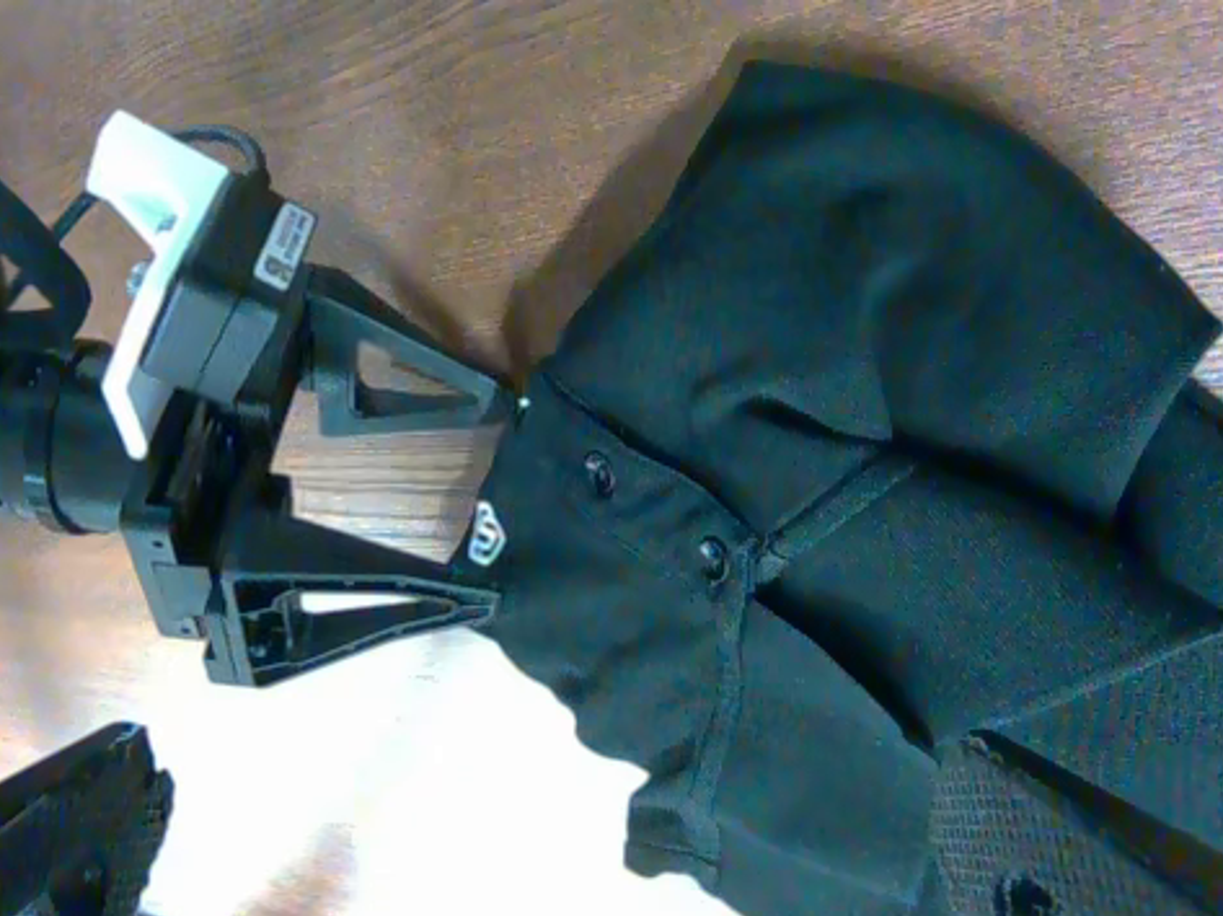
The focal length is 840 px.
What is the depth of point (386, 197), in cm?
31.4
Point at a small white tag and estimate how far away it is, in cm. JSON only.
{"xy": [293, 223], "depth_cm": 20.4}
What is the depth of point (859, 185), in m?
0.205
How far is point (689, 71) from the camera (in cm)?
24.3
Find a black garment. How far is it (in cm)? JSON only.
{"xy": [898, 518], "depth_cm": 19.7}
